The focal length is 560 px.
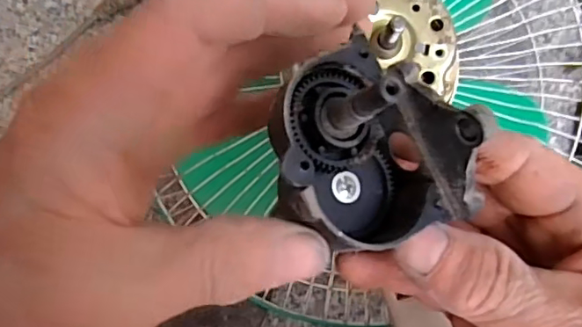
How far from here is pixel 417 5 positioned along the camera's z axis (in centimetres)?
28.4

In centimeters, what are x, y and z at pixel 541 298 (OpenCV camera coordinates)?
(6.8, 3.7, 15.2)

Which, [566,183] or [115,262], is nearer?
[115,262]

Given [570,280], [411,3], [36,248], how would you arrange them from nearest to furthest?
[36,248]
[570,280]
[411,3]

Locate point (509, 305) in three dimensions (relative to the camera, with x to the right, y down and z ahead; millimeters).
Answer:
(60, 39, 153)

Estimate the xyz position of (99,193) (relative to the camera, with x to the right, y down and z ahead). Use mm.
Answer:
(-48, 8, 138)

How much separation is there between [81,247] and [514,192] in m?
0.128

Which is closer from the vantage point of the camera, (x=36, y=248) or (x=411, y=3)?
(x=36, y=248)

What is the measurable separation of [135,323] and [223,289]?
2.2cm

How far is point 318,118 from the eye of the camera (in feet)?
0.492

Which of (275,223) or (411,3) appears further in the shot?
(411,3)

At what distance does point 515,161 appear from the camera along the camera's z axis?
171 millimetres

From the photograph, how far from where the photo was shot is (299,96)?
0.153 m

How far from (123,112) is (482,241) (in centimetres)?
10.8

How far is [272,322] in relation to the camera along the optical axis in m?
0.464

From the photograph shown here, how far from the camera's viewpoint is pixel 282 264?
145mm

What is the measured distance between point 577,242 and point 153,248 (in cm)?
12.6

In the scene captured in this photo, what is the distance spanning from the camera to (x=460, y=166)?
0.492 feet

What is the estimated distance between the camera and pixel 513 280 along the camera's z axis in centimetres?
15.6

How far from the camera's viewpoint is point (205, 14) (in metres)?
0.138

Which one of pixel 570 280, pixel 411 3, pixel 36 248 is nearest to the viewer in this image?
pixel 36 248

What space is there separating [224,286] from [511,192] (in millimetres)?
96
